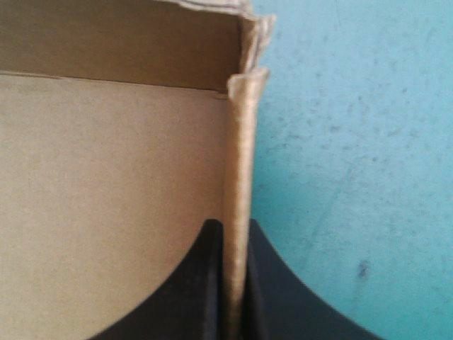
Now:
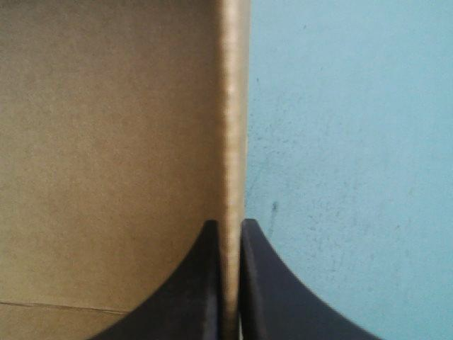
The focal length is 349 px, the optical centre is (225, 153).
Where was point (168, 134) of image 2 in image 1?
out of view
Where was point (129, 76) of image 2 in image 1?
out of view
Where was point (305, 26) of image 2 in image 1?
out of view
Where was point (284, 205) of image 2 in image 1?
[383, 268]
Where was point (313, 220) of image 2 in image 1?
[439, 296]
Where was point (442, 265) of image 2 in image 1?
out of view
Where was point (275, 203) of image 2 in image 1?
[365, 264]
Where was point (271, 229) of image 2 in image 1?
[353, 314]
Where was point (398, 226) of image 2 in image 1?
out of view
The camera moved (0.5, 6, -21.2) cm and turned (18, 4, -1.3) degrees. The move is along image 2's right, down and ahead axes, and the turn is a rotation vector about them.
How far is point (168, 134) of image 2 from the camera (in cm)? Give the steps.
Match in image 1: out of view, so can't triangulate
Estimated depth ~ 15.8 cm
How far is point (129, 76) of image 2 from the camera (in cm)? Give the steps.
Match in image 1: out of view, so can't triangulate
Estimated depth ~ 15.3 cm
